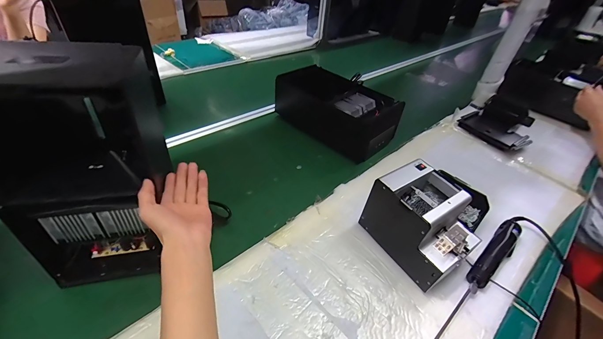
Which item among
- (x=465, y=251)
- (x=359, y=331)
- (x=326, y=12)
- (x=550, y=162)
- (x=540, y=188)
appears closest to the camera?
(x=359, y=331)

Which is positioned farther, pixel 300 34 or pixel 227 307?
pixel 300 34

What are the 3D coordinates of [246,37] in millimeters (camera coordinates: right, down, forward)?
(-305, -733, 1531)

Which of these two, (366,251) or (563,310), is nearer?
(366,251)

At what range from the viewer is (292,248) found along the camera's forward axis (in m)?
0.540

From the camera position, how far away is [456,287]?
0.509 meters

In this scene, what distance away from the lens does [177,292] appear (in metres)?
0.289

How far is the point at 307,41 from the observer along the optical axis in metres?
1.569

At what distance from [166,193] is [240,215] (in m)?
0.224

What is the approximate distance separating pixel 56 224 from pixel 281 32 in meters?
1.538

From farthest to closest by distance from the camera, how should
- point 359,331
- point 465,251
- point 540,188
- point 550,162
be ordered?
point 550,162, point 540,188, point 465,251, point 359,331

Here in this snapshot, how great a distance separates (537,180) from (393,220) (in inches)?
22.37

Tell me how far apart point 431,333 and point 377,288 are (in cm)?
10.5

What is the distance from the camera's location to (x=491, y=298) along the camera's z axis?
0.509 meters

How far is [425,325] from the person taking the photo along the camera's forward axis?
0.463 metres

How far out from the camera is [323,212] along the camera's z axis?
617mm

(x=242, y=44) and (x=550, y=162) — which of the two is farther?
(x=242, y=44)

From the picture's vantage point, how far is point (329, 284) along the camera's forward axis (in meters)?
0.496

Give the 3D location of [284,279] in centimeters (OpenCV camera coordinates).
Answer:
(-3.0, 19.7, 49.5)

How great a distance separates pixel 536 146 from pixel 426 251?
0.686 metres

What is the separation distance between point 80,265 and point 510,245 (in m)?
0.806

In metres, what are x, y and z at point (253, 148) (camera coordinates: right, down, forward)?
(-0.134, -0.058, 0.763)

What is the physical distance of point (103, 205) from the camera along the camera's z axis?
39.5 centimetres
